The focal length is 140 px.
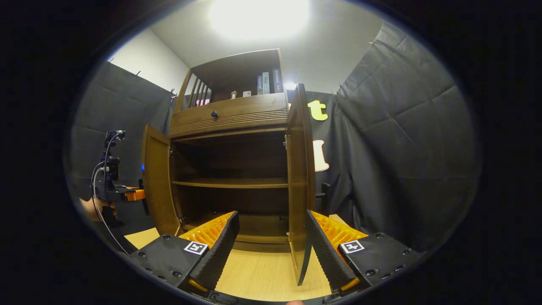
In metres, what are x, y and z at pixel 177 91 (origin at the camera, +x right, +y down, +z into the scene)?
(-1.095, -0.845, 1.126)

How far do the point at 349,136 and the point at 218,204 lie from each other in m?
1.16

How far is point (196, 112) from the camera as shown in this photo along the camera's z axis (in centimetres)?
49.1

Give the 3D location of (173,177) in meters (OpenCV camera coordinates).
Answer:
(-0.449, 0.111, 0.497)

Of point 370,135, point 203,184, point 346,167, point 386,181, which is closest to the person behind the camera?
point 203,184

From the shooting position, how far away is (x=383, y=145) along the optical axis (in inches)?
23.82

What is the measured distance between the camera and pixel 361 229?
2.284ft

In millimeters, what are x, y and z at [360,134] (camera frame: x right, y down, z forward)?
(662, -182, 865)

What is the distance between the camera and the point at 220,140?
557 mm

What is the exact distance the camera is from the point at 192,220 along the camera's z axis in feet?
1.82

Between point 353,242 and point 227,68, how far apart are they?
0.96 metres

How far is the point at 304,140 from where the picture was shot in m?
0.17

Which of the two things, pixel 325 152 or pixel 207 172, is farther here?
pixel 325 152

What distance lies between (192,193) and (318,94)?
1521mm

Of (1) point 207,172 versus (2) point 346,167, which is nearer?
(1) point 207,172

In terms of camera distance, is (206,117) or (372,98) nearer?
(206,117)

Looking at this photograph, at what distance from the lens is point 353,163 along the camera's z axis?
0.92m

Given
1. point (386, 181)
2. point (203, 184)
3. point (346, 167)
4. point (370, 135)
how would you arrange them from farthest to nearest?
1. point (346, 167)
2. point (370, 135)
3. point (386, 181)
4. point (203, 184)

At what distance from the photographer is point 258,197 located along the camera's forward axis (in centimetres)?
78.1

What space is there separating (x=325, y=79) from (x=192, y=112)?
66.15 inches

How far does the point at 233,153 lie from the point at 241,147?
0.229ft

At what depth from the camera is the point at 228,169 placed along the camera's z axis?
81.0 centimetres

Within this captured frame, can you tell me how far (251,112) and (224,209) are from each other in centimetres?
69.2
